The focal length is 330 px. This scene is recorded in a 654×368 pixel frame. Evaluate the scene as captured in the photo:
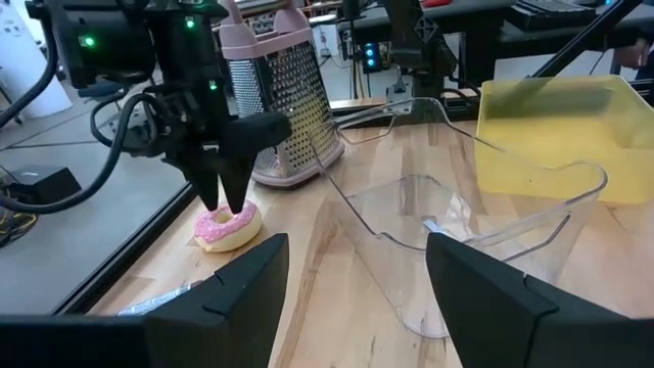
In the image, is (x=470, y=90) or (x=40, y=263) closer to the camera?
(x=470, y=90)

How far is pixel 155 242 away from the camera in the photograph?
0.430 meters

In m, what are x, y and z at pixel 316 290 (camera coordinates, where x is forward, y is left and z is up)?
(0.317, 0.013, -0.099)

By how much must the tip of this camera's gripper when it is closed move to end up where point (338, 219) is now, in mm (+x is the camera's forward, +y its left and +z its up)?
(298, -1, -20)

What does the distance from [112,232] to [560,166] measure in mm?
2389

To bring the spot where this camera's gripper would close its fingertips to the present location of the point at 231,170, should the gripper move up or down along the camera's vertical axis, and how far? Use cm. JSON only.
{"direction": "up", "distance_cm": 3.6}

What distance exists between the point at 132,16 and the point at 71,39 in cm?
5.0

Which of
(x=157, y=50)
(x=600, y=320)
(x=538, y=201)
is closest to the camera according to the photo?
(x=600, y=320)

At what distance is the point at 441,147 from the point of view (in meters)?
0.518

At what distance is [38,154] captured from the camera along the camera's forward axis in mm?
3501

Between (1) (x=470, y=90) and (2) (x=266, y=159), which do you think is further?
(1) (x=470, y=90)

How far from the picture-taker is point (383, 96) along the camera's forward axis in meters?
0.729

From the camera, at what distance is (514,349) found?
0.065 meters

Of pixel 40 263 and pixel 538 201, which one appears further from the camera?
pixel 40 263

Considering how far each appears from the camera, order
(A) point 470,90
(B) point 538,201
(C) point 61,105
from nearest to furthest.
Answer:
1. (B) point 538,201
2. (A) point 470,90
3. (C) point 61,105

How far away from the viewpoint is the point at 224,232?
38.1 centimetres

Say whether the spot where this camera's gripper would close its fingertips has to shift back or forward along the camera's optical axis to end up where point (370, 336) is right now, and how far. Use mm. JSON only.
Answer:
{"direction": "forward", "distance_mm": 157}

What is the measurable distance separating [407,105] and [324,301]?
0.417 metres

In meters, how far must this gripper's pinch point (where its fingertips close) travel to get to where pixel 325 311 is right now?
0.208

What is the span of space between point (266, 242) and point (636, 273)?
1.088 ft

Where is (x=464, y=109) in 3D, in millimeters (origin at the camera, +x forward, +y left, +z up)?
(587, -239, 137)

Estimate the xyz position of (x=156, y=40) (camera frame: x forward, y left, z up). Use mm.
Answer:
(301, 159, 134)

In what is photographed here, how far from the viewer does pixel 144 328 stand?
0.035 m

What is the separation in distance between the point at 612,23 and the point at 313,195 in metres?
0.496

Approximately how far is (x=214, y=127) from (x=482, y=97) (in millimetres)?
421

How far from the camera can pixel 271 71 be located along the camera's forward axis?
0.414 m

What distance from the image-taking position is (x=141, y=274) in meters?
0.382
